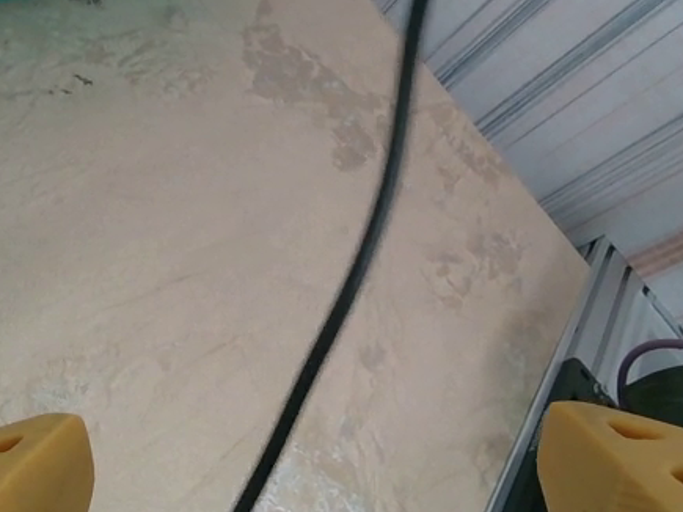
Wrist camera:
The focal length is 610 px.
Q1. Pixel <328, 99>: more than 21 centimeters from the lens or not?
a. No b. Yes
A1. b.

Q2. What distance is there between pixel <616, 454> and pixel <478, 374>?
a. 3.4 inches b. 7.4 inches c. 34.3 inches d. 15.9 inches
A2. d.

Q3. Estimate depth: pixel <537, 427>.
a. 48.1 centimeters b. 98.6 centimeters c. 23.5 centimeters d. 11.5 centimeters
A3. a.

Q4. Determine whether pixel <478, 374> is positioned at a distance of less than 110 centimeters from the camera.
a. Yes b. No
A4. a.

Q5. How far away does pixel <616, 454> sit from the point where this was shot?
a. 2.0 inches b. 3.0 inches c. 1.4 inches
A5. b.

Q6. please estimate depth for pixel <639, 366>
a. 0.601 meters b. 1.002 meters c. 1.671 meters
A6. a.

